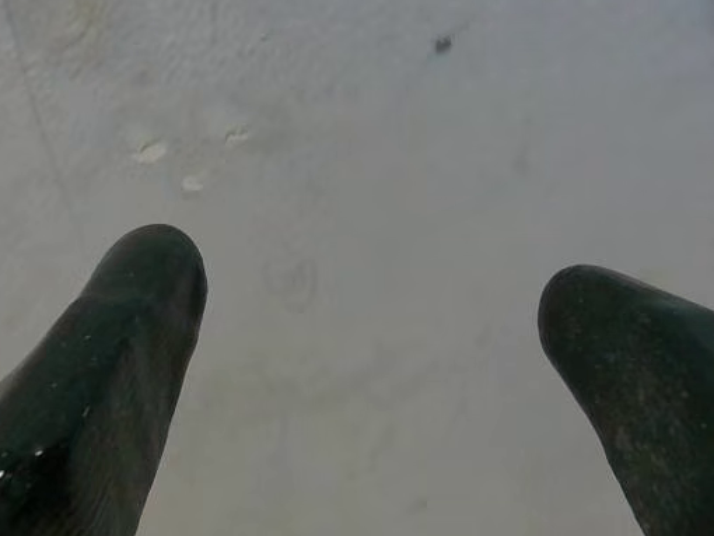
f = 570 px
**Check which of the point at x=65, y=157 and the point at x=461, y=238 is farther from the camera.**
My answer is the point at x=461, y=238.

**Does the point at x=697, y=459 lie farther from the camera than the point at x=199, y=133? Yes or no?**
no

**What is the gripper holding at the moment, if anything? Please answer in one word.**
Nothing

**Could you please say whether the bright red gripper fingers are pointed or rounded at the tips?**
They're rounded, but dark green-black, not red.

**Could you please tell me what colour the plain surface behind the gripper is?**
The surface is grey.

**i need the depth for the point at x=588, y=409
Use inches. A rough figure will do.**
4 inches.

**Who is nearer to the camera, the spot @ x=381, y=79 or the point at x=382, y=440?**
Looks like the spot @ x=381, y=79.

